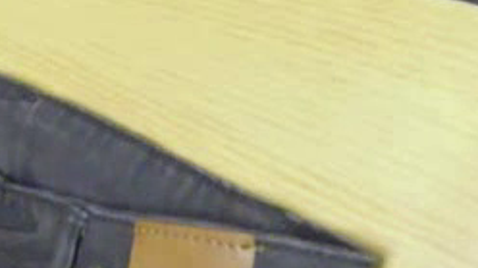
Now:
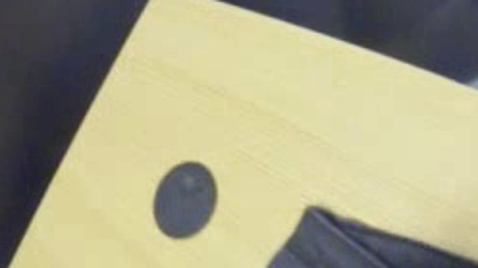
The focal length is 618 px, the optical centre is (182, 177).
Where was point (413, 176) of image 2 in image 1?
out of view
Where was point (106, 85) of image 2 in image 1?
out of view
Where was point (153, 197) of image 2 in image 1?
out of view
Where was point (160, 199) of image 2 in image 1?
out of view
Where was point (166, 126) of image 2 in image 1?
out of view
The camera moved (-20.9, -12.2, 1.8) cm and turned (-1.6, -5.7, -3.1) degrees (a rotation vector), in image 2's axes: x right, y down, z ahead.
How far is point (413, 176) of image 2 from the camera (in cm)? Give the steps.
Same point in image 1: out of view, so can't triangulate
Depth by eye: about 30.6 cm
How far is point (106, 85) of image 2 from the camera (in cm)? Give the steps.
Same point in image 1: out of view, so can't triangulate
Depth by eye: about 51.3 cm
